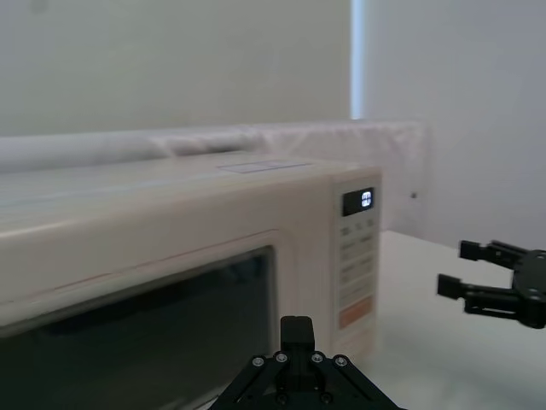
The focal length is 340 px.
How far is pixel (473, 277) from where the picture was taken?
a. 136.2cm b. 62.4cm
b
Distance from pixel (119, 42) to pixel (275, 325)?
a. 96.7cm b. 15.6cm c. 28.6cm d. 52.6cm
d
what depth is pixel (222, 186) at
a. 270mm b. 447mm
a
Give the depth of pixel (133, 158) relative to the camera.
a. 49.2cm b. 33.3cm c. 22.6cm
a
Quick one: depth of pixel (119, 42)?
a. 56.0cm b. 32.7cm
a
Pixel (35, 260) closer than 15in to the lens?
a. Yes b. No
a
